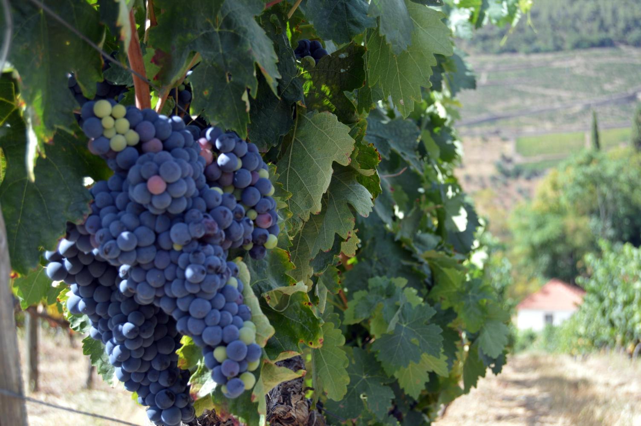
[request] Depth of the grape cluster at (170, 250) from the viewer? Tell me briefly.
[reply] Depth: 0.721 m.
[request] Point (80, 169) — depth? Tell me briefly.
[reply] Estimated at 0.756 m.
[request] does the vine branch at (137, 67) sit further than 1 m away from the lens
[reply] No.
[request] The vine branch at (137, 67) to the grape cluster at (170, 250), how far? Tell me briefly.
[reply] Approximately 0.156 m.
